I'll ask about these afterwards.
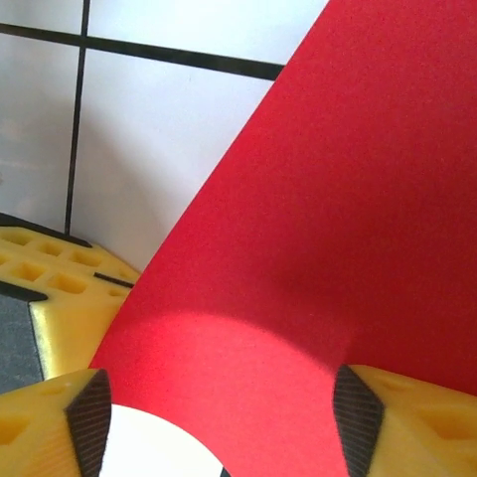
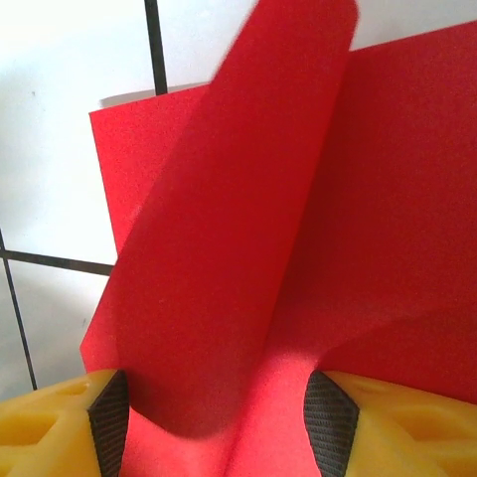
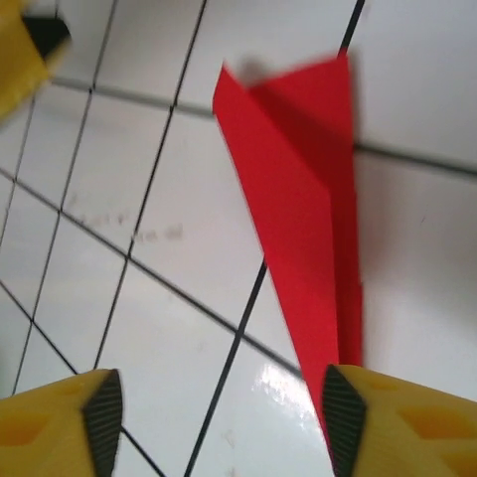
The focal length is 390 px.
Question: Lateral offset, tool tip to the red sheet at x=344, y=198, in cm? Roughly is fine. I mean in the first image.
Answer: The lateral shift required before the jaws line up with the red sheet at x=344, y=198 is 3 centimetres right.

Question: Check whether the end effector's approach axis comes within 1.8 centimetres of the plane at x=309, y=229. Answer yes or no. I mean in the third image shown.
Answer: No

